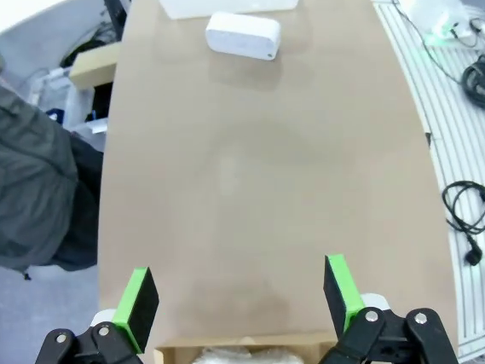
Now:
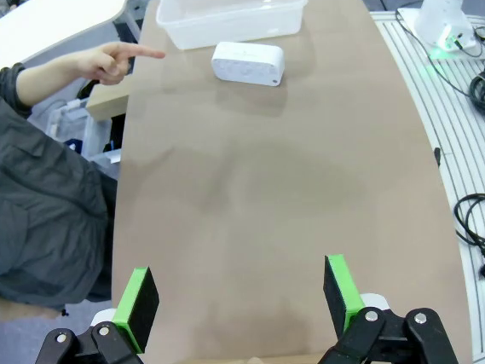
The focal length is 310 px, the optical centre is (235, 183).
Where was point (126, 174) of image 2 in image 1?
[113, 146]
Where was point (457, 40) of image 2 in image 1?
[452, 29]
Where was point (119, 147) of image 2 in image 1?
[102, 116]
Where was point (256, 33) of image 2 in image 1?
[252, 6]
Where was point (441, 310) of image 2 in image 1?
[428, 294]
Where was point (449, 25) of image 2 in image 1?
[446, 13]
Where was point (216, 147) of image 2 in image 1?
[207, 120]
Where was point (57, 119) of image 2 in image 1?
[39, 89]
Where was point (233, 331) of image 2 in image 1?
[223, 309]
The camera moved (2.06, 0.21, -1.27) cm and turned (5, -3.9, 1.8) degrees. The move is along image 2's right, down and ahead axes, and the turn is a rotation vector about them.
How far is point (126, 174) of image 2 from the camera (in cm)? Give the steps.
In image 1: (113, 146)
Lens distortion: too large to triangulate
Depth: about 57.7 cm
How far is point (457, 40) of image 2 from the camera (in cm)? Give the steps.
In image 1: (452, 29)
Lens distortion: too large to triangulate
Depth: about 67.7 cm
